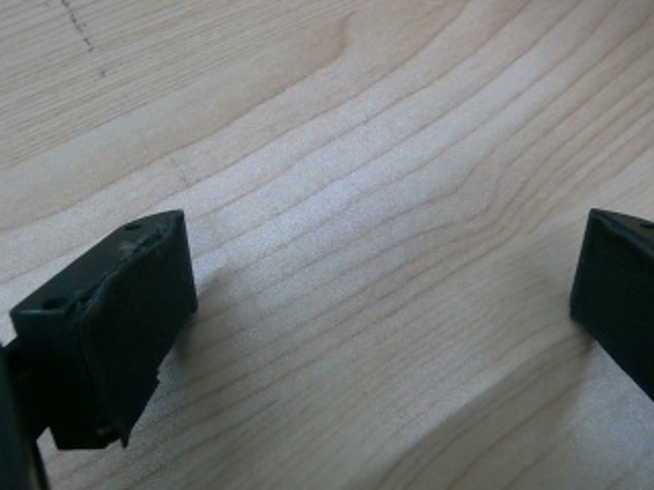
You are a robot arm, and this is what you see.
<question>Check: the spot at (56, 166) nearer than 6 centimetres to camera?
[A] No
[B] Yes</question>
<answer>[A] No</answer>
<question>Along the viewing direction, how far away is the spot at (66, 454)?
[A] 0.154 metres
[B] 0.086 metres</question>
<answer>[B] 0.086 metres</answer>
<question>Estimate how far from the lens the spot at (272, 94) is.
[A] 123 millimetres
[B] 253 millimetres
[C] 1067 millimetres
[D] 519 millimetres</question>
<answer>[A] 123 millimetres</answer>
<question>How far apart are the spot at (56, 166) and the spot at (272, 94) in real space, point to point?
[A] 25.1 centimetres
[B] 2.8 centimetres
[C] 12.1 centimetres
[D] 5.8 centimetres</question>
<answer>[D] 5.8 centimetres</answer>
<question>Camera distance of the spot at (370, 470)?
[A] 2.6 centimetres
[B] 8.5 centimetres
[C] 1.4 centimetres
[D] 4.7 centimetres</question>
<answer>[B] 8.5 centimetres</answer>
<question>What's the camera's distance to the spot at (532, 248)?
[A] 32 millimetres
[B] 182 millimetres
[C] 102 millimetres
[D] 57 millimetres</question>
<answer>[C] 102 millimetres</answer>
